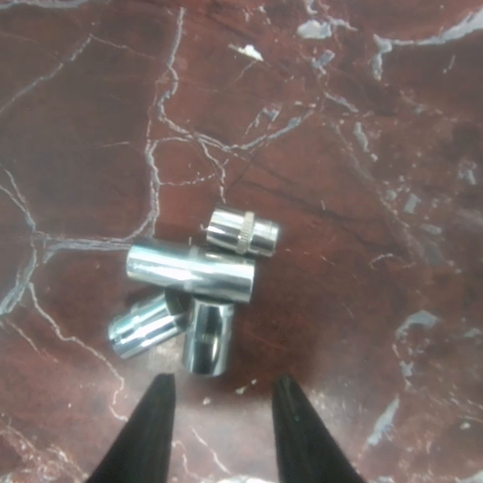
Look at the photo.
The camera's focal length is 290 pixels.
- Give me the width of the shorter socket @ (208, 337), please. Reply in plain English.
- 0.7 inches wide.
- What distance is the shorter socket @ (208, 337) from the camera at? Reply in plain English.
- 4.2 inches or so.
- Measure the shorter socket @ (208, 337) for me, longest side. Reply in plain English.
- Estimated 1.1 inches.
